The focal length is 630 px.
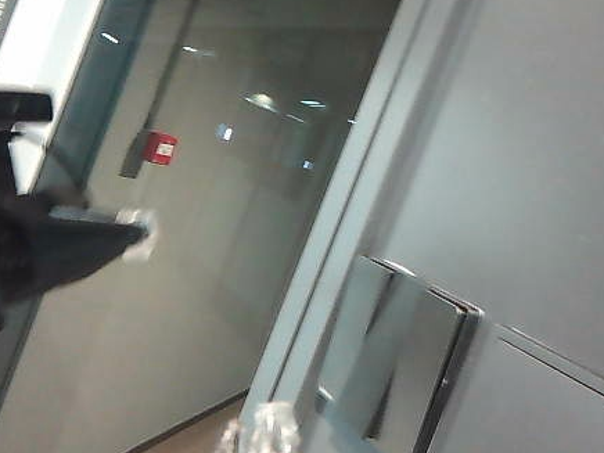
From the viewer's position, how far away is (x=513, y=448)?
10.22 inches

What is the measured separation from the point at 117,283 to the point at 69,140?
0.490m

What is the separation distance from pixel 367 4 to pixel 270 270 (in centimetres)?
109.9

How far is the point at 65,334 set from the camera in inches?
62.19

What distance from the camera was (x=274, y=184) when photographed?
2256mm

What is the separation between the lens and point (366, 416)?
1.053 ft

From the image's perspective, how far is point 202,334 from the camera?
84.77 inches

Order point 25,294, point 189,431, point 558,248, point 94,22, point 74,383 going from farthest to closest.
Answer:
point 189,431
point 74,383
point 94,22
point 25,294
point 558,248

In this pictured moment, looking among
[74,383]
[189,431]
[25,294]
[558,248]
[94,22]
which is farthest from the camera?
[189,431]

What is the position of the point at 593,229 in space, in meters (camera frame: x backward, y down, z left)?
(-0.263, 0.001, -0.122)

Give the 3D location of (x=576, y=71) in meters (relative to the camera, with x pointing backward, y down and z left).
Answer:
(-0.290, -0.072, -0.128)

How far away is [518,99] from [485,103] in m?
0.020

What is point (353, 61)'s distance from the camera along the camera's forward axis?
246.3cm

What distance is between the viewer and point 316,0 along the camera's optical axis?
2.076m

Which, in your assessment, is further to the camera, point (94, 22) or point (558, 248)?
point (94, 22)

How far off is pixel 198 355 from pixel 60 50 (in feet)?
3.957

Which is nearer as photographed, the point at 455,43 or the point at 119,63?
the point at 455,43

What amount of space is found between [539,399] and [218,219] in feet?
5.888

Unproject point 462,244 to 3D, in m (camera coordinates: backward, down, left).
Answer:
(-0.316, 0.009, -0.080)

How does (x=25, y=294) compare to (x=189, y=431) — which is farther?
(x=189, y=431)

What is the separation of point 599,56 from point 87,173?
1282 mm

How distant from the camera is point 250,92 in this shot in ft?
6.319

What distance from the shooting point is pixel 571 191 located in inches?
10.87
